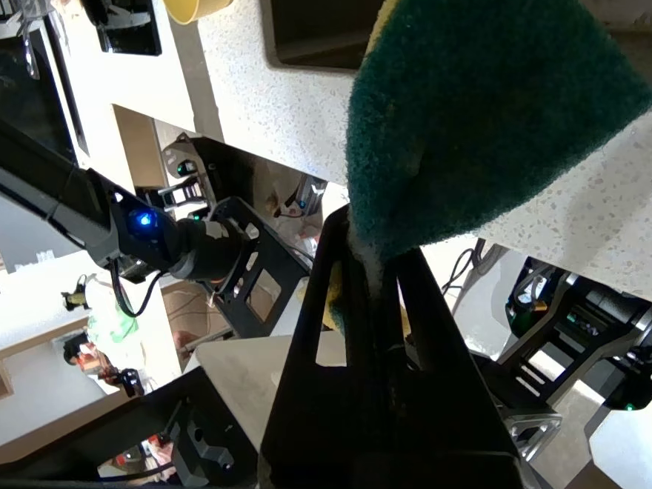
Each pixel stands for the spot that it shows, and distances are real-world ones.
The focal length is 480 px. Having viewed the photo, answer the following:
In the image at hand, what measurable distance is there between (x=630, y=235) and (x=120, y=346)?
1.738 metres

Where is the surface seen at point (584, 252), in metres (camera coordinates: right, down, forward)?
(0.151, 0.004, 0.281)

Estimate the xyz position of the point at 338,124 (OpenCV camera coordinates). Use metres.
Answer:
(0.010, -0.106, 0.420)

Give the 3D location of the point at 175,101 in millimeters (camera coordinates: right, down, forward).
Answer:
(-227, -214, 709)

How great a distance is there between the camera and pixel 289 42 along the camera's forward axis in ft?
1.615

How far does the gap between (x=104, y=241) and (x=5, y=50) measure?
91.5 centimetres

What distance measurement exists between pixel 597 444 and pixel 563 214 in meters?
0.988

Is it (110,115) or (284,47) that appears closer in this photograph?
(284,47)

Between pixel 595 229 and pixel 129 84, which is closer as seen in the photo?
pixel 595 229

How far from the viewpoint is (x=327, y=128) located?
1.430 ft

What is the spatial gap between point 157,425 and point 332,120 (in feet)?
0.934

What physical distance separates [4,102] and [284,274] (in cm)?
101.8

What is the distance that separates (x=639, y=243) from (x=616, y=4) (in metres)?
0.257

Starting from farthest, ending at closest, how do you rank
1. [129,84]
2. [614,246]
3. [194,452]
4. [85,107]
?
1. [85,107]
2. [129,84]
3. [194,452]
4. [614,246]

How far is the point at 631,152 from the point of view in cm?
24.4

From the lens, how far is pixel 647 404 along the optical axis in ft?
3.068

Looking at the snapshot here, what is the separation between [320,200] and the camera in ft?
6.713

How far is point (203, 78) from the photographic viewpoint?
607mm

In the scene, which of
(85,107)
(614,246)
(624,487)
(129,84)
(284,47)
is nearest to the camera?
(614,246)

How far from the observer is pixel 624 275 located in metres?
0.267

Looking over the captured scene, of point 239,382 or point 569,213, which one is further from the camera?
point 239,382

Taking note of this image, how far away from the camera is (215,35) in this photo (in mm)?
549

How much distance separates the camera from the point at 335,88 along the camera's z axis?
0.409 metres
